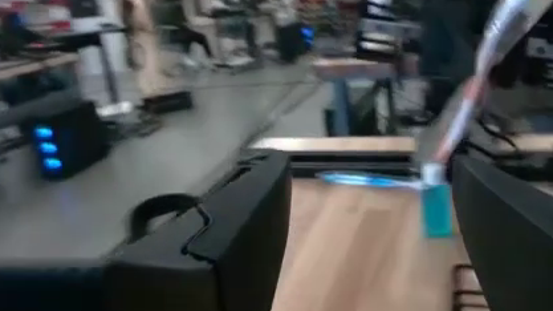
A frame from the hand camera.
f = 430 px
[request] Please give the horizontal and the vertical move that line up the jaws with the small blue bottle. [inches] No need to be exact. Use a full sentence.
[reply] To line the gripper up with the small blue bottle, it should move 4 inches to the right and 9 inches down.
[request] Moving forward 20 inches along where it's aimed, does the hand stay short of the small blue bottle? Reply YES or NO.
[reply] NO
